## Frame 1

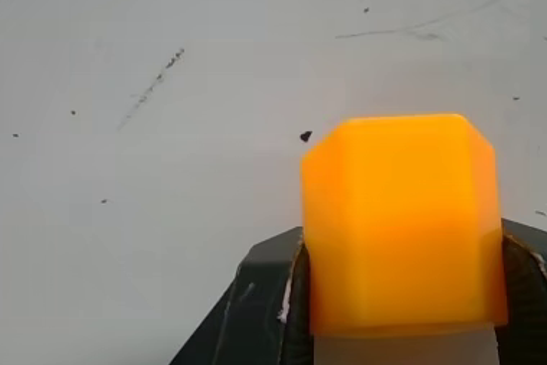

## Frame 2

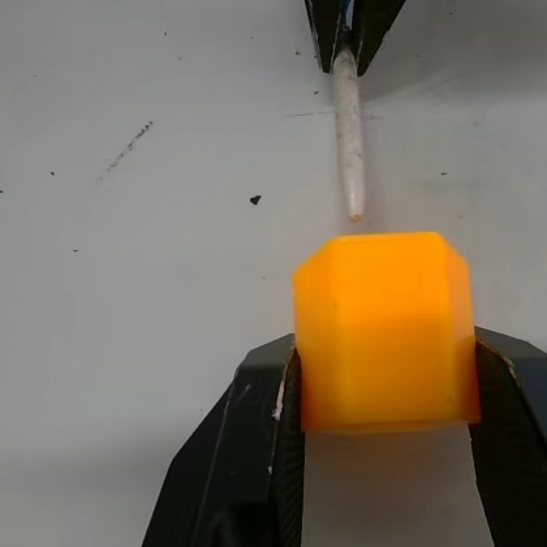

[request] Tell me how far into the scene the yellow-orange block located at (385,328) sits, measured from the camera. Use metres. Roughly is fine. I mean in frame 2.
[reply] 0.08 metres.
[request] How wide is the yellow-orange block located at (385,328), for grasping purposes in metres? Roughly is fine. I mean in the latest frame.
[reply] 0.03 metres.
